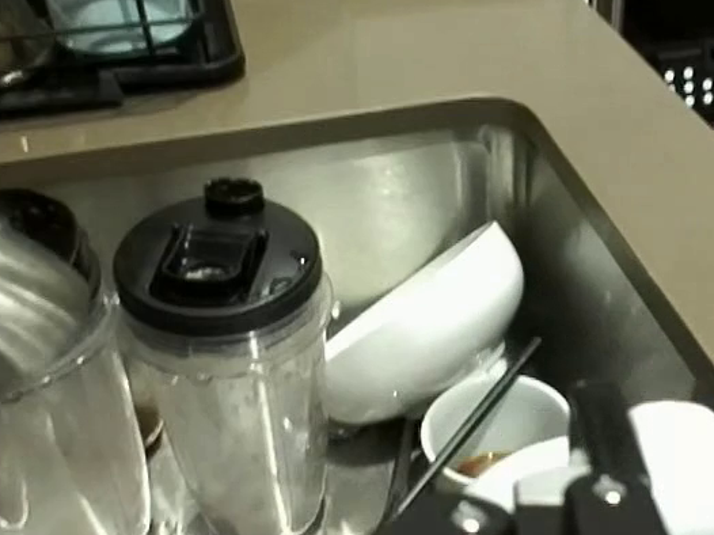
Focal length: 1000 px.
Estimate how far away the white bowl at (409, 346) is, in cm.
59.3
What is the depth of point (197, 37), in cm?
64.5
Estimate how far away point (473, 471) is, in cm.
59.4
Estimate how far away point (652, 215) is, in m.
0.52
